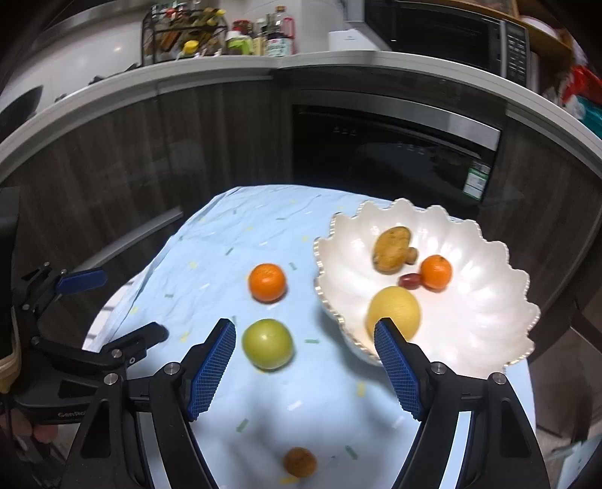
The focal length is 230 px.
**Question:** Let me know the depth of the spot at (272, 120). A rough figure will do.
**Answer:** About 65 centimetres from the camera.

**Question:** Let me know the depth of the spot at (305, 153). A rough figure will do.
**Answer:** About 69 centimetres from the camera.

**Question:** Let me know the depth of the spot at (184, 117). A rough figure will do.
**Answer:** About 43 centimetres from the camera.

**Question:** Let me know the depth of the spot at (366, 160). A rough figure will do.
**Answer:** About 57 centimetres from the camera.

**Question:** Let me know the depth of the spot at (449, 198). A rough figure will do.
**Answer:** About 46 centimetres from the camera.

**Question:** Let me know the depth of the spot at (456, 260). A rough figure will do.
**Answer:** About 30 centimetres from the camera.

